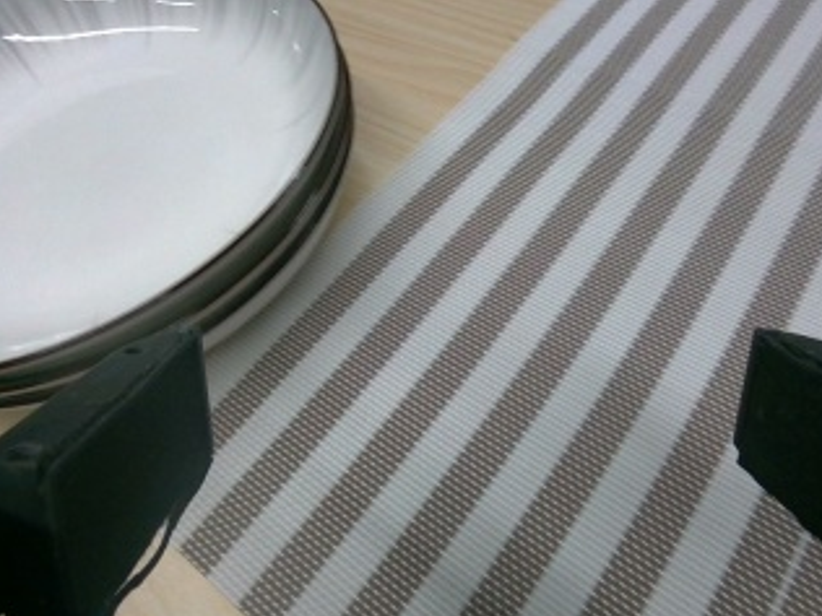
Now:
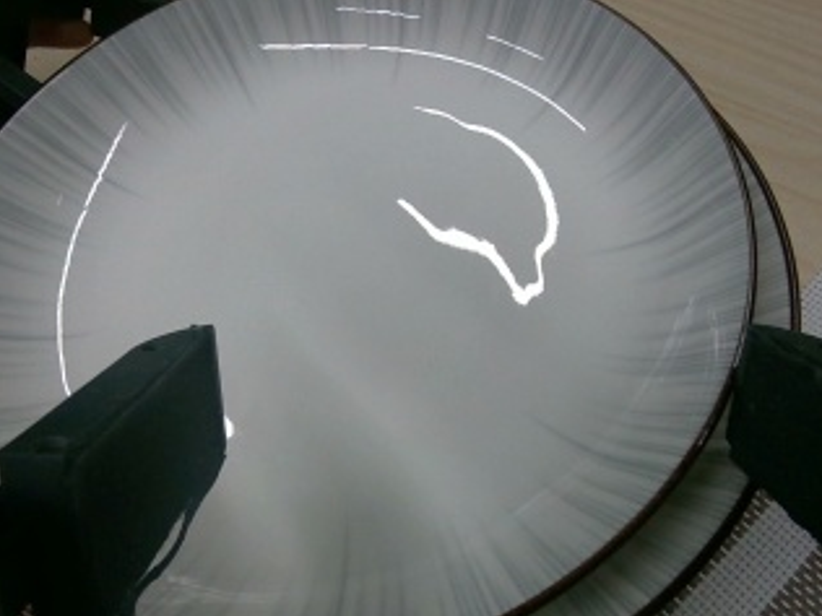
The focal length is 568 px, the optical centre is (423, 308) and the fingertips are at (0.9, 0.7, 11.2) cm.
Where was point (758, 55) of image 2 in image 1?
[406, 7]
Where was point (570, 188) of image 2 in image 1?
[265, 96]
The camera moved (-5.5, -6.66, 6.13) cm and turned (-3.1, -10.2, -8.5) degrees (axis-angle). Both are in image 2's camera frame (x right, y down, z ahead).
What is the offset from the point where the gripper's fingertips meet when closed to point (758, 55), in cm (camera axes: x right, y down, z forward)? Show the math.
Same point in image 1: (406, 7)
Lens distortion: small
Corrected for the turn = (406, 7) rotated by (3.1, 10.2, 8.5) degrees = (558, -31)
Parallax in x = 558 − 758 = -200 px
Pixels from centre = 558 − 423 = 135 px
Depth = (focal length × move right − pixels from centre × move ahead) / parallax = (568 × (-5.5) − 135 × 6.13) / (-200) = (-3124 − 827.55) / (-200) = -3951.55 / (-200) = 19.8 cm
Right of the camera = (x − centre x) × depth / focal length = (758 − 423) × 19.8 / 568 = 11.7 cm
Down from the camera = (y − centre y) × depth / focal length = (55 − 308) × 19.8 / 568 = -8.8 cm
From the fingertips = (right, down, depth) − fingertips = (11.7, -8.8, 19.8) − (0.9, 0.7, 11.2) = (10.8, -9.5, 8.6) cm
Would closing now pinch that exact spot? no
